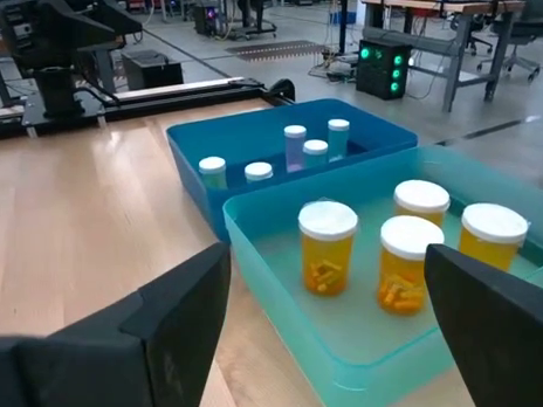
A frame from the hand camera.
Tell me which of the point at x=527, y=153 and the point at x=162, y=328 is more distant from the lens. Of the point at x=527, y=153 and the point at x=162, y=328, the more distant from the viewpoint is the point at x=527, y=153.
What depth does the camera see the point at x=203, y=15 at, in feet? The camera is separated from the point at x=203, y=15 by 18.7 feet.
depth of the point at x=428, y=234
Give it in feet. As far as I can tell, the point at x=428, y=234 is 0.9 feet from the camera.
